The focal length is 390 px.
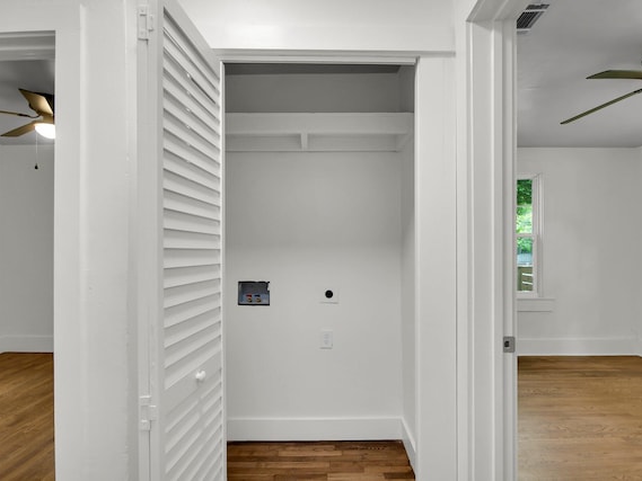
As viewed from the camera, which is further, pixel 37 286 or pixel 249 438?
pixel 37 286

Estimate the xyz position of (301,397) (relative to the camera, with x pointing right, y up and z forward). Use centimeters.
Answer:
(-12, -100, 252)

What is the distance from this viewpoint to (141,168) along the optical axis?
1013 mm

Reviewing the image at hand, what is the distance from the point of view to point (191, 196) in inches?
50.0

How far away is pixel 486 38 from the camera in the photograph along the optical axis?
139 centimetres

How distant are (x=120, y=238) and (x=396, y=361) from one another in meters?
1.95

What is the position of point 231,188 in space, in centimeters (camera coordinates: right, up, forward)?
(-57, 33, 253)

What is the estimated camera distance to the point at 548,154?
15.0 feet

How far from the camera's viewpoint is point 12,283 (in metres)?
3.71

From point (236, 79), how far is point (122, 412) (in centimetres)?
215

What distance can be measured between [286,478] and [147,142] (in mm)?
1876

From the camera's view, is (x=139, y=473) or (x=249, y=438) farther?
(x=249, y=438)

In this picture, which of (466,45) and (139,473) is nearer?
(139,473)

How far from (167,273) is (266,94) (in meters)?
1.79

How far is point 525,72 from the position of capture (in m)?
2.58

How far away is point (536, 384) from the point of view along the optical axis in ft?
12.0

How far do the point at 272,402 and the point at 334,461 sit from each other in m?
0.52

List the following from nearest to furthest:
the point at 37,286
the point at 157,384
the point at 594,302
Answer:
1. the point at 157,384
2. the point at 37,286
3. the point at 594,302

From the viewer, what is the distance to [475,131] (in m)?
1.38

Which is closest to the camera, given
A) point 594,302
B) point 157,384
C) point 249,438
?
point 157,384

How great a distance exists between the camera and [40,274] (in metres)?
3.81

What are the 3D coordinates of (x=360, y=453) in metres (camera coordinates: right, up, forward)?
(0.23, -1.26, 2.33)

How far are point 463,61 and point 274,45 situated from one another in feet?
2.33
